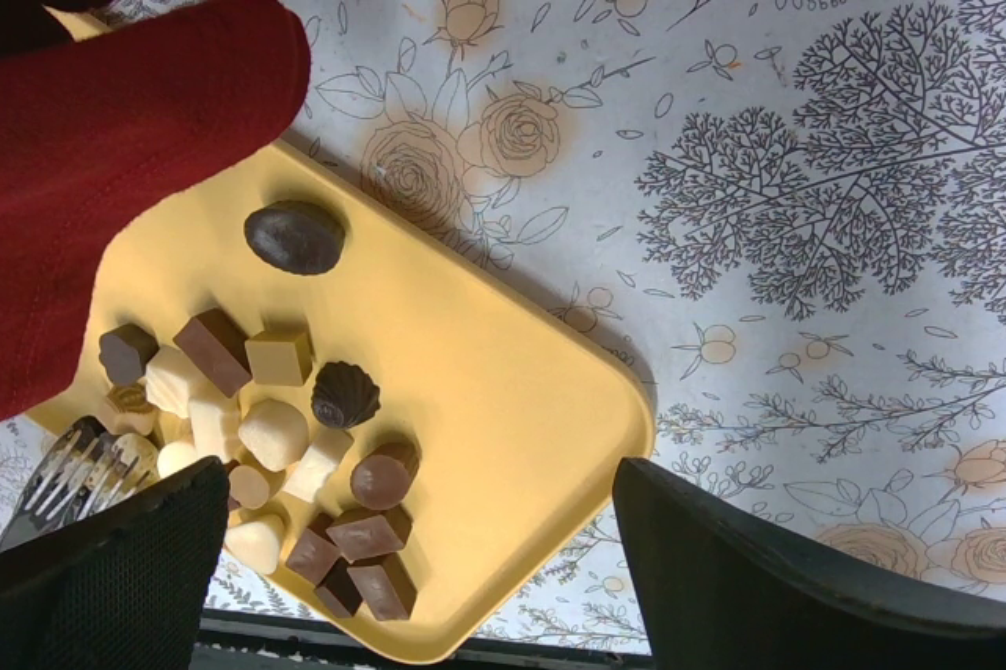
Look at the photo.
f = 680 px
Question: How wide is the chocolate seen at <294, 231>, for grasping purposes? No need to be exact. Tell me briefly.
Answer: Something like 1 in.

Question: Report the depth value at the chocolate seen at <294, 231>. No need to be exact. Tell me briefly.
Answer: About 9 in.

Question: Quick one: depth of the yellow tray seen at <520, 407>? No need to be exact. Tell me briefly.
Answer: Depth: 11 in.

